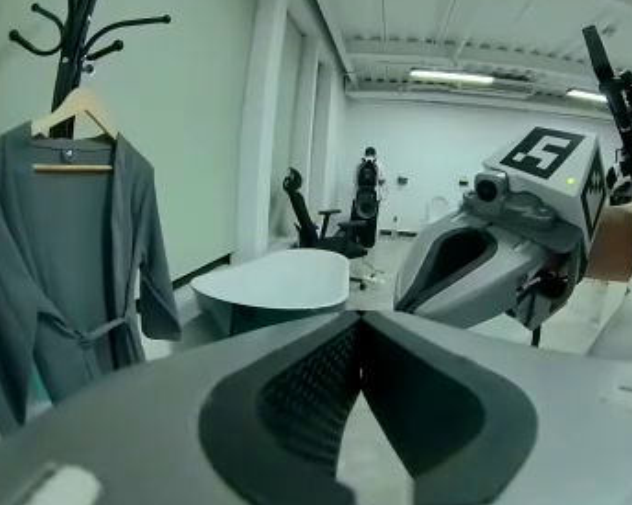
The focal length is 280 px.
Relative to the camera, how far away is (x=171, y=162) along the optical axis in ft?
4.04

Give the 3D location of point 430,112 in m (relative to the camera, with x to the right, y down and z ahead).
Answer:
(1.602, -1.928, 3.323)

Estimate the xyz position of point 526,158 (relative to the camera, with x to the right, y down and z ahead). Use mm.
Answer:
(161, -65, 167)

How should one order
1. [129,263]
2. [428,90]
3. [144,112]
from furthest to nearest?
[428,90] → [144,112] → [129,263]

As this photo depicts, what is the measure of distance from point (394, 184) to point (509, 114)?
2017 mm

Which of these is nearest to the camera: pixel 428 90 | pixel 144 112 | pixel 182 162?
pixel 144 112

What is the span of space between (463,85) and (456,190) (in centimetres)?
150.0

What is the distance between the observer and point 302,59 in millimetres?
2270

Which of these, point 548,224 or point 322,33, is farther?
point 322,33

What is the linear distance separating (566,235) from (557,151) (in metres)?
0.07

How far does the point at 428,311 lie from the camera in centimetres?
15.4

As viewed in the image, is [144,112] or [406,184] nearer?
[144,112]

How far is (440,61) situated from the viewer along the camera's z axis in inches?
96.30

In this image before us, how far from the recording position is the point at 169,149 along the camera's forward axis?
1202 mm

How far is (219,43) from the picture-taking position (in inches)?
49.54

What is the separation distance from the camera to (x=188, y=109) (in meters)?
1.23

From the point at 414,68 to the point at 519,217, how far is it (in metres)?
3.53

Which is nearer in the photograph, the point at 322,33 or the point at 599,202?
the point at 599,202

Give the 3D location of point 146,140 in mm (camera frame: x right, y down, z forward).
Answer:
(-747, -439, 1057)

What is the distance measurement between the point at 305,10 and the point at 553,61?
290.8 cm

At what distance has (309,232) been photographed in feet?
7.47

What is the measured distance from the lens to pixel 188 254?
150.2cm

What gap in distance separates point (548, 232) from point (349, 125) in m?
3.97
